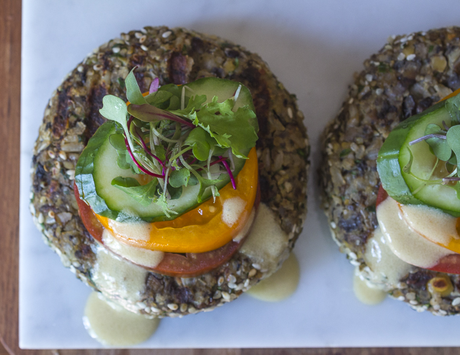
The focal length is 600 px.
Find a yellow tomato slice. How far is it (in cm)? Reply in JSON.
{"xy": [201, 218], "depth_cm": 19.8}
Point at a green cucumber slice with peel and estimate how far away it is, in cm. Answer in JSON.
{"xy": [108, 167], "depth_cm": 18.9}
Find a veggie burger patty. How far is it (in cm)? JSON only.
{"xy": [85, 121], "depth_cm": 22.5}
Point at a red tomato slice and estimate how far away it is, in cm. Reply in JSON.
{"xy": [169, 259], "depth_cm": 20.9}
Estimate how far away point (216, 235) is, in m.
0.20
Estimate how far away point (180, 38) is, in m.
0.23
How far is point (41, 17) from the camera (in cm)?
25.8
